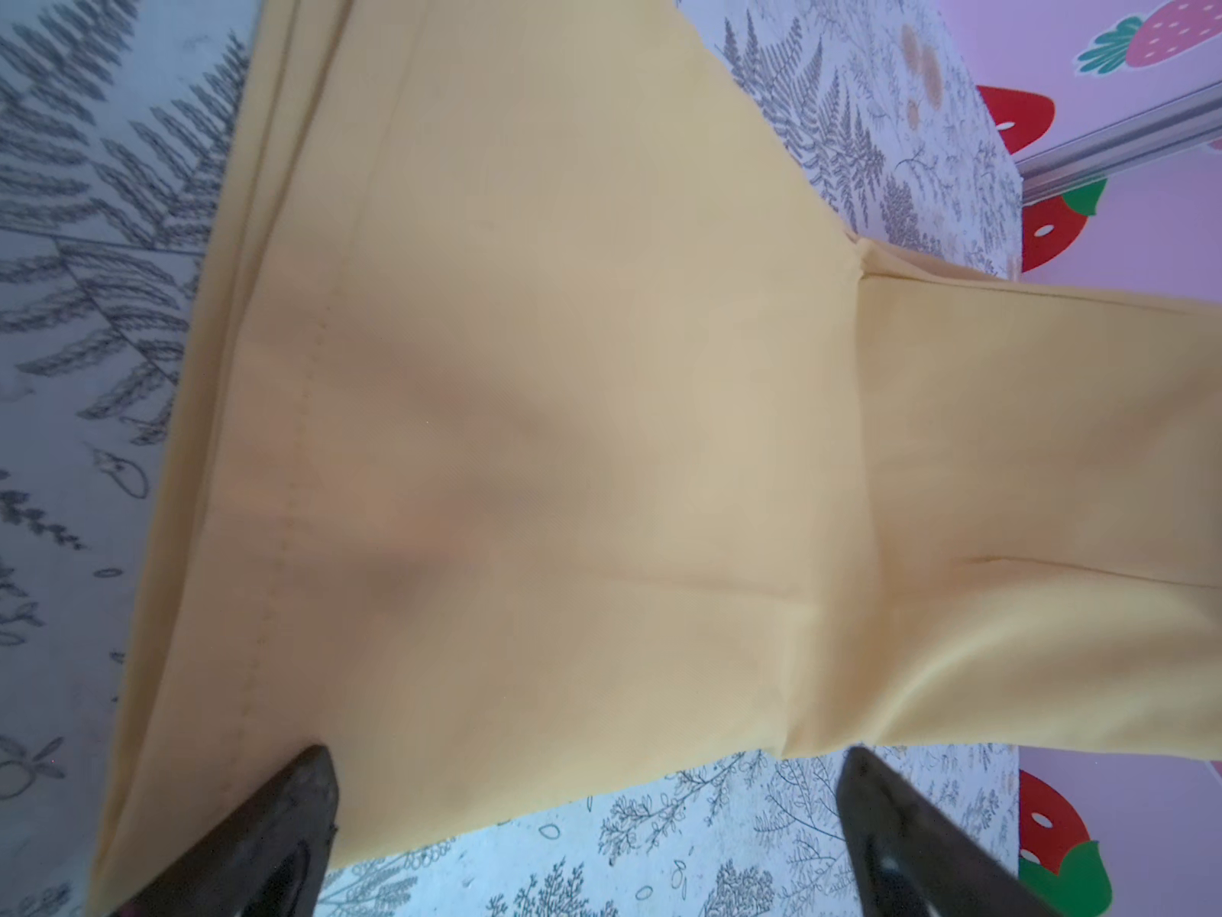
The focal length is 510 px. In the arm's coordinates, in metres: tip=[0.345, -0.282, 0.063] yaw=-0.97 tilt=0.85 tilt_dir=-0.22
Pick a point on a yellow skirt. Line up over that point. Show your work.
Yellow skirt: at (638, 479)
Going straight down, the gripper lands at: (483, 701)
Gap right in the image ≈ 0.046 m
Gap up in the image ≈ 0.053 m
Image right, in the arm's axes = (cos(yaw), sin(yaw)) = (cos(-0.97), sin(-0.97)) = (0.565, -0.825)
Image up, in the arm's axes = (-sin(yaw), cos(yaw)) = (0.825, 0.565)
Move = gap right × image right + gap up × image up = 0.046 × (0.565, -0.825) + 0.053 × (0.825, 0.565) = (0.070, -0.008) m
Goal = tip + move = (0.345, -0.282) + (0.070, -0.008) = (0.415, -0.290) m
Length of the move = √(0.070² + (-0.008)²) = 0.070 m
Lined up before the move (within 0.02 m)? 0.070 ≥ 0.02, so no
